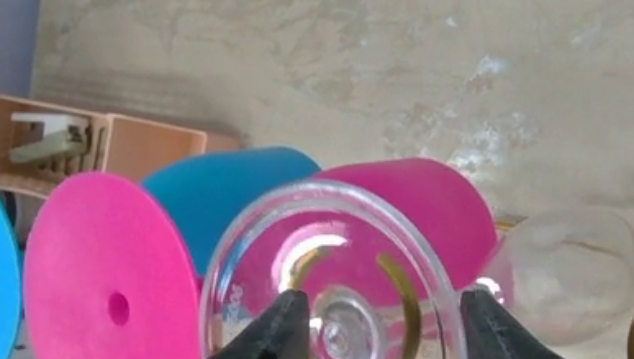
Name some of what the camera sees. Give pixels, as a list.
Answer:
- clear wine glass (339, 251)

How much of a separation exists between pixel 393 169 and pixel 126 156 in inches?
15.75

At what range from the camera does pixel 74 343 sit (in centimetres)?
20.4

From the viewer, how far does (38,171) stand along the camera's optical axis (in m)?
0.768

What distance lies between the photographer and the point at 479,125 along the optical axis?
0.504 metres

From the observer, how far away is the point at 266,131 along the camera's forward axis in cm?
62.4

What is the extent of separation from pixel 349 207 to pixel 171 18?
603mm

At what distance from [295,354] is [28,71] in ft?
2.727

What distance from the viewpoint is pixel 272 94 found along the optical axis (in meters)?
0.623

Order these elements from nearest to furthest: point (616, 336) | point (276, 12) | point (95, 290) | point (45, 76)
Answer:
point (95, 290), point (616, 336), point (276, 12), point (45, 76)

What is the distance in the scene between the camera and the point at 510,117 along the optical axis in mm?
490

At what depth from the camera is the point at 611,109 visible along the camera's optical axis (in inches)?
17.65

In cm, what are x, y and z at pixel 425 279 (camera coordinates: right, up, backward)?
(2.1, -1.9, -13.5)

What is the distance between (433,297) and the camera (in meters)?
0.134

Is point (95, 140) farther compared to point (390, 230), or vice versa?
point (95, 140)

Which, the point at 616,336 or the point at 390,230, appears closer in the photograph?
the point at 390,230

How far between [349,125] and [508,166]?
0.459ft

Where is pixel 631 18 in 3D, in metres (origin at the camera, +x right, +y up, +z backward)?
(0.203, 0.104, -0.446)
